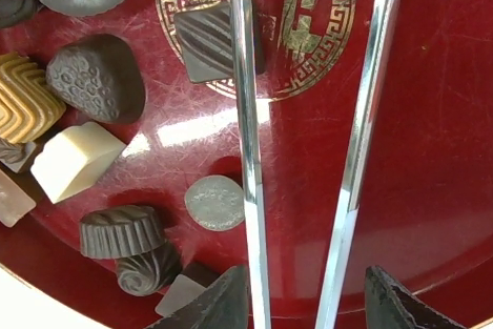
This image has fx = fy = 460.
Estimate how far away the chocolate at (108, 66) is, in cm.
16.5
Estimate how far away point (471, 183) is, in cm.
18.3
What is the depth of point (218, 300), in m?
0.109
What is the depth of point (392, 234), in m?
0.197
